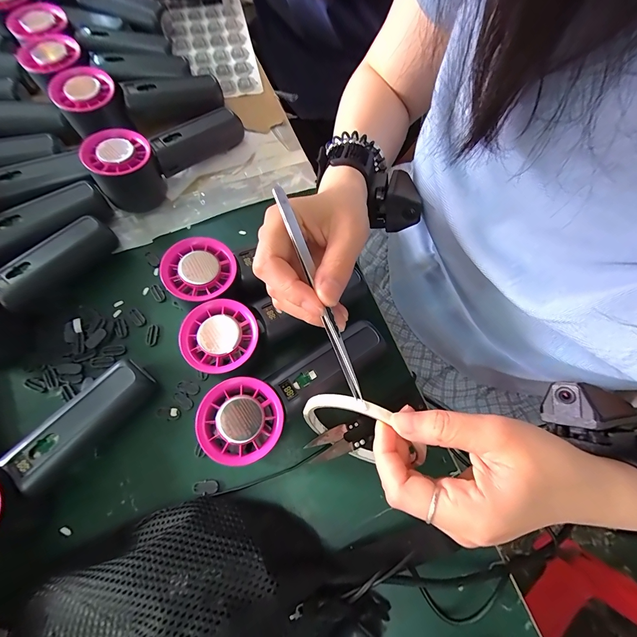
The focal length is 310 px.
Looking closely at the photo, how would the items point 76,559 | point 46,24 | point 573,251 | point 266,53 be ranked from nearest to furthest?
point 573,251 < point 76,559 < point 46,24 < point 266,53

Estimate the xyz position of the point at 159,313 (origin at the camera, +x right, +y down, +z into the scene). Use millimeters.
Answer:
(-148, -4, 291)

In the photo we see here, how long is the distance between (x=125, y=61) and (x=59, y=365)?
1.077 ft

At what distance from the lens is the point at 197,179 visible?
33.9 cm

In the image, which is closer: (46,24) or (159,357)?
(159,357)

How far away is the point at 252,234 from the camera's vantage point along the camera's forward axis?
328 mm

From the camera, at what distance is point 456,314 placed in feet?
1.068

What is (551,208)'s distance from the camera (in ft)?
0.567

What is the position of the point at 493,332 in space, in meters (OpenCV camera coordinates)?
(0.130, 0.010, 0.232)

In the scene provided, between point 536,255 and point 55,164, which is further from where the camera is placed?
point 55,164

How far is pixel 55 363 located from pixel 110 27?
15.61 inches

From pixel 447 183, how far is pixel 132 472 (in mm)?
327

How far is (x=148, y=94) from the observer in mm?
329

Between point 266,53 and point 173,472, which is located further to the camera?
point 266,53

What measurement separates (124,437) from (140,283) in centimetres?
14.1

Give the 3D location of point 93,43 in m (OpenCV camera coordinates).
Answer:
(-0.245, -0.300, 0.341)

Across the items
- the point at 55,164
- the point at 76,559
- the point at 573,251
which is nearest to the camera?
the point at 573,251

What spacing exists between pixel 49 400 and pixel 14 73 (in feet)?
1.254

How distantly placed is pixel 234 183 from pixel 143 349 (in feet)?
0.648

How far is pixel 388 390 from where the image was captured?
275 millimetres

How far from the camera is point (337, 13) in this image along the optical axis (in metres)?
0.493

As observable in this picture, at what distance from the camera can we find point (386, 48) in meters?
0.298

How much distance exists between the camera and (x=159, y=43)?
1.184ft
